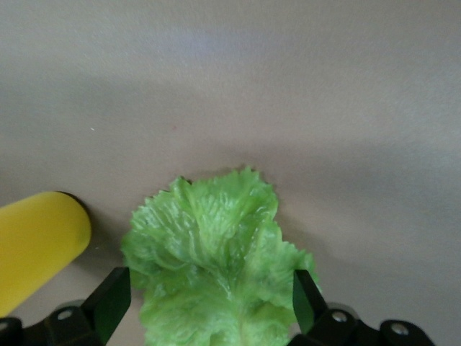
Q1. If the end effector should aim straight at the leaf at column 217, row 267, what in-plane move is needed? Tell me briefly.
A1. Shift 0.2 cm to the right and 0.2 cm up.

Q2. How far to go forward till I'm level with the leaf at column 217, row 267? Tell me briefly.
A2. I'd say 0.6 cm.

